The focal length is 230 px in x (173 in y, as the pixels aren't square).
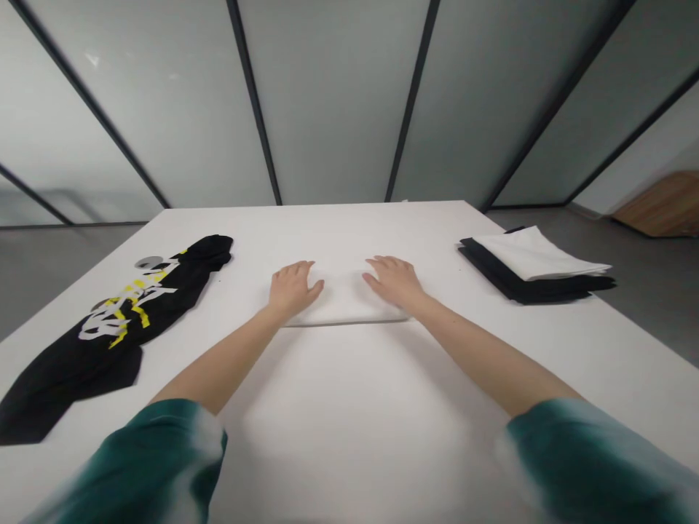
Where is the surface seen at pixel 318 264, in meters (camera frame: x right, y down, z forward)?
(-0.081, 0.007, 0.573)

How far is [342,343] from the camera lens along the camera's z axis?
1.285ft

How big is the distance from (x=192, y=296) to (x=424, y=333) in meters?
0.488

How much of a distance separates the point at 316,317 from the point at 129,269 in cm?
55.8

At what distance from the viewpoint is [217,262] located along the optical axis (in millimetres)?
578

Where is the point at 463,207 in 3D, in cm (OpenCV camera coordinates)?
(44.8, -28.4, 95.1)

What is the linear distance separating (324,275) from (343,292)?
76mm

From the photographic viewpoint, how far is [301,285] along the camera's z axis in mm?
415

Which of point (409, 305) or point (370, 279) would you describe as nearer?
point (409, 305)

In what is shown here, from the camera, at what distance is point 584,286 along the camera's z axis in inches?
21.21

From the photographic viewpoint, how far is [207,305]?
460 mm

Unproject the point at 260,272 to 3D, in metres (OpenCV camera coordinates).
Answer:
(-0.224, 0.037, 0.549)

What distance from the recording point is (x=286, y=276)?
1.442 feet

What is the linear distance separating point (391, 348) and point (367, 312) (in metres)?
0.089

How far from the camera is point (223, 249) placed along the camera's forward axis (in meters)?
0.616

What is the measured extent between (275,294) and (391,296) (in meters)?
0.211

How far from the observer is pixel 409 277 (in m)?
0.440

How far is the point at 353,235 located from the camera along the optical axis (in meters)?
0.719

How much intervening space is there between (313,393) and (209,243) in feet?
1.886
